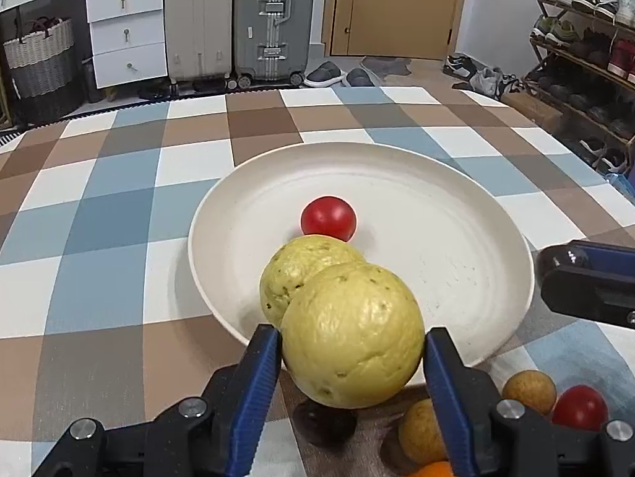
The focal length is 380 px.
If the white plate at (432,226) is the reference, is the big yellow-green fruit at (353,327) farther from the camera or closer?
Closer.
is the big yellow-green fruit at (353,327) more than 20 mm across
Yes.
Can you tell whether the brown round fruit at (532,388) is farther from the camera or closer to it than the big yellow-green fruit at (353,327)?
Farther.
